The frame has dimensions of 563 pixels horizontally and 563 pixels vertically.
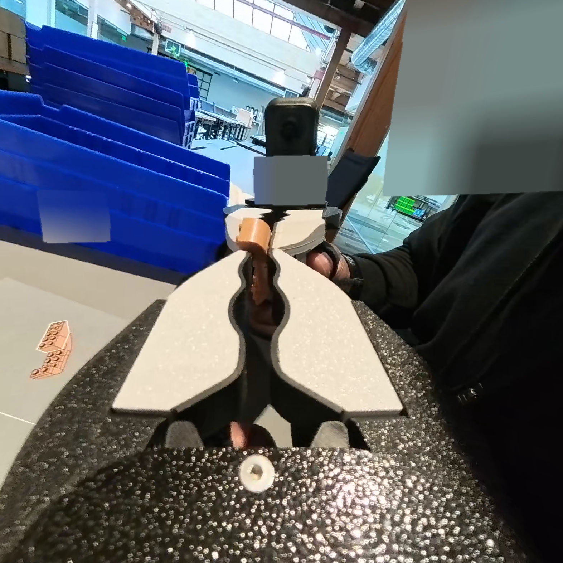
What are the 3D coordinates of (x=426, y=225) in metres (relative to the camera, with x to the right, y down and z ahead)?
(0.181, -0.072, 0.378)

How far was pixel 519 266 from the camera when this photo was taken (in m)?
0.223

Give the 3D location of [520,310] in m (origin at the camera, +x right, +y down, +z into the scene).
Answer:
(0.163, 0.019, 0.211)

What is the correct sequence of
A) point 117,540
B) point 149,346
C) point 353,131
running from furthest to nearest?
point 353,131, point 149,346, point 117,540

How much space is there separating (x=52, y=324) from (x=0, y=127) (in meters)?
0.174

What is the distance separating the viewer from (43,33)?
469 millimetres

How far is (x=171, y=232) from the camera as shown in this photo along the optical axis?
0.949 feet

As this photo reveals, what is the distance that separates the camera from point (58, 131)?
1.271ft

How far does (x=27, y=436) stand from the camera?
0.134 metres

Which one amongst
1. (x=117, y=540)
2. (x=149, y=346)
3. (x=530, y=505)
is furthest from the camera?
(x=530, y=505)

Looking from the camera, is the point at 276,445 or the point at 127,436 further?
the point at 276,445

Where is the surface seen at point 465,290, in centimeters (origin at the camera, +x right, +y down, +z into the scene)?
(15.4, 0.7, 25.6)

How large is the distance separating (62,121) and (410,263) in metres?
0.513

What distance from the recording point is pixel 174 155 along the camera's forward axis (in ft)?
1.404

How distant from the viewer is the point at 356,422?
63 millimetres

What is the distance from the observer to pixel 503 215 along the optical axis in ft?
0.835

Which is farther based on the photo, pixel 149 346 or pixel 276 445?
pixel 276 445

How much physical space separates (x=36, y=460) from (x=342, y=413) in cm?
6.0

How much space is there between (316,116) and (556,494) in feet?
0.930

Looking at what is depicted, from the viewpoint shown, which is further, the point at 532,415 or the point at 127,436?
the point at 532,415

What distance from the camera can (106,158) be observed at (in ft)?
0.791

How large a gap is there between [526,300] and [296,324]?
202 mm

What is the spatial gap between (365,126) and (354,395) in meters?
1.754
